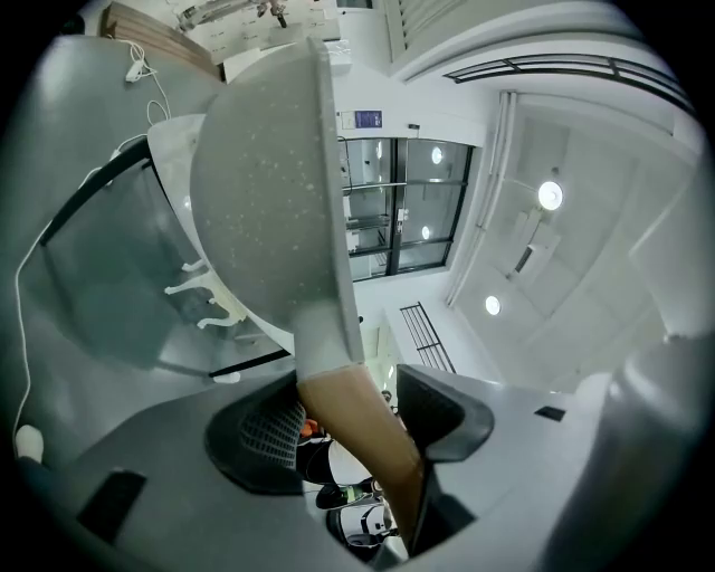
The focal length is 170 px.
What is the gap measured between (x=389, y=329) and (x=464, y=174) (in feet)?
14.19

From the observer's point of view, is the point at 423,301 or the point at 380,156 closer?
the point at 380,156

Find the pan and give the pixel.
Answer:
(269, 178)

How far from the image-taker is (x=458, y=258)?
13.139ft

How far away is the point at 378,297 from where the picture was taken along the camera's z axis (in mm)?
4577

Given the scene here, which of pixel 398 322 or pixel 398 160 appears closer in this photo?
pixel 398 160

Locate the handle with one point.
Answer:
[360,430]

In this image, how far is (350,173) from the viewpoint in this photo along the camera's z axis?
2439 mm

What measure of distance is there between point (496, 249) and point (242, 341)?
500.1 cm

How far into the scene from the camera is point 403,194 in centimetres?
293.5

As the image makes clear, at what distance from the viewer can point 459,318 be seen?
4.62 m

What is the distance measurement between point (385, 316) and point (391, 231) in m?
2.55

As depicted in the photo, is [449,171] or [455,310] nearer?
[449,171]

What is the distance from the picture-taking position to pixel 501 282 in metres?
3.30

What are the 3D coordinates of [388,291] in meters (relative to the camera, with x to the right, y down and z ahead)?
(0.947, 0.124, 4.462)

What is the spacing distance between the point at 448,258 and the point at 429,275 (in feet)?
2.48

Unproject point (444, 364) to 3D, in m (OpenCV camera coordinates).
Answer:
(2.327, 2.006, 3.776)

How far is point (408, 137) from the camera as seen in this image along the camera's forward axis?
2.20 m

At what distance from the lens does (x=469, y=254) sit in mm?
3654
